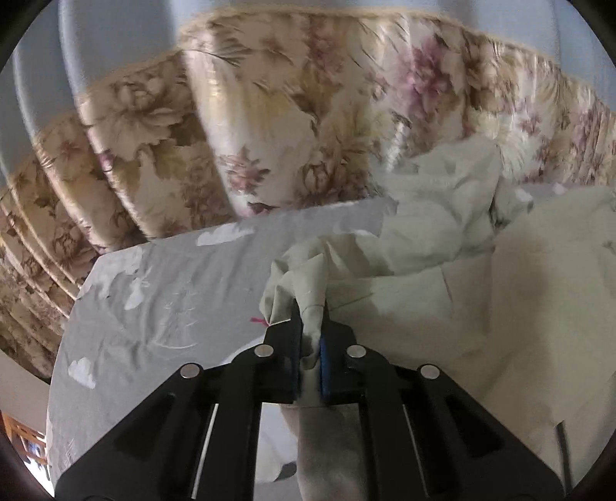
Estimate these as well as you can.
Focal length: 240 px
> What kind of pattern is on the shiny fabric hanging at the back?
It has a floral pattern of large blooms and leaves in pink, brown and cream tones.
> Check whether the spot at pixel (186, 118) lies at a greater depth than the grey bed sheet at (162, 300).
yes
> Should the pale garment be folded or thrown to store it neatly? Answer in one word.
Folded
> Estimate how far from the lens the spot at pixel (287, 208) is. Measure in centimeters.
29.9 centimeters
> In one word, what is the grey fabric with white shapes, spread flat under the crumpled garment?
Bedsheet
